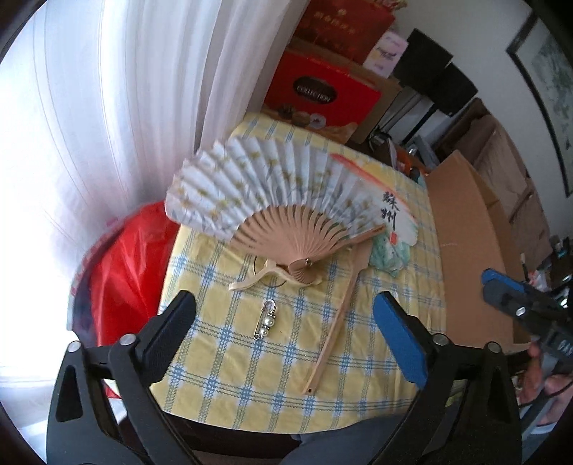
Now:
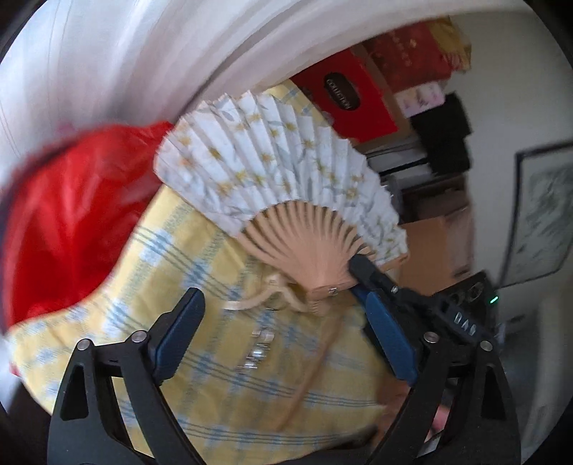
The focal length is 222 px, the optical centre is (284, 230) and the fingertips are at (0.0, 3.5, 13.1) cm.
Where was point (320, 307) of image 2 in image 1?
[302, 275]
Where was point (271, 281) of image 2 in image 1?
[265, 265]
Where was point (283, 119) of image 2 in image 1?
[248, 151]
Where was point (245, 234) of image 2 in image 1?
[236, 239]
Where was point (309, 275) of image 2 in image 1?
[290, 256]
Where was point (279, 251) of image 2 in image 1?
[263, 245]
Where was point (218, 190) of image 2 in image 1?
[211, 216]
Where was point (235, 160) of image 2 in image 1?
[218, 193]
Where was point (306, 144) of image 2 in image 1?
[271, 163]
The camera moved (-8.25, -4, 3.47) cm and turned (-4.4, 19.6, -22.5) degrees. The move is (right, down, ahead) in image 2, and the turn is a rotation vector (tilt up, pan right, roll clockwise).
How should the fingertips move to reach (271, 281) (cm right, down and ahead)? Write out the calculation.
Match in image 1: (265, 265)
Lens distortion: small
With the camera's turn undone = (265, 265) rotated by (4.4, -19.6, 22.5) degrees = (175, 224)
Shift in x = 175 − 271 = -96 px
Pixels from centre = 175 − 284 = -109 px
Depth = (focal length × move right − pixels from centre × move ahead) / shift = (222 × (-8.25) − (-109) × 3.47) / (-96) = (-1831.5 − (-378.23)) / (-96) = -1453.27 / (-96) = 15.1 cm
Right of the camera = (x − centre x) × depth / focal length = (271 − 284) × 15.1 / 222 = -0.9 cm
Down from the camera = (y − centre y) × depth / focal length = (281 − 230) × 15.1 / 222 = 3.5 cm
From the fingertips = (right, down, depth) − fingertips = (-0.9, 3.5, 15.1) − (0.0, 3.5, 13.1) = (-0.9, 0.0, 2.0) cm
Is that point where the fingertips would close? no
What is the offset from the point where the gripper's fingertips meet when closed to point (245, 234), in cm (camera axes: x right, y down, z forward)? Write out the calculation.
Match in image 1: (236, 239)
Lens distortion: small
With the camera's turn undone = (236, 239) rotated by (4.4, -19.6, 22.5) degrees = (152, 184)
Shift in x = 152 − 245 = -93 px
Pixels from centre = 152 − 284 = -132 px
Depth = (focal length × move right − pixels from centre × move ahead) / shift = (222 × (-8.25) − (-132) × 3.47) / (-93) = (-1831.5 − (-458.04)) / (-93) = -1373.46 / (-93) = 14.8 cm
Right of the camera = (x − centre x) × depth / focal length = (245 − 284) × 14.8 / 222 = -2.6 cm
Down from the camera = (y − centre y) × depth / focal length = (234 − 230) × 14.8 / 222 = 0.3 cm
From the fingertips = (right, down, depth) − fingertips = (-2.6, 0.3, 14.8) − (0.0, 3.5, 13.1) = (-2.6, -3.2, 1.7) cm
Is that point where the fingertips would close? no
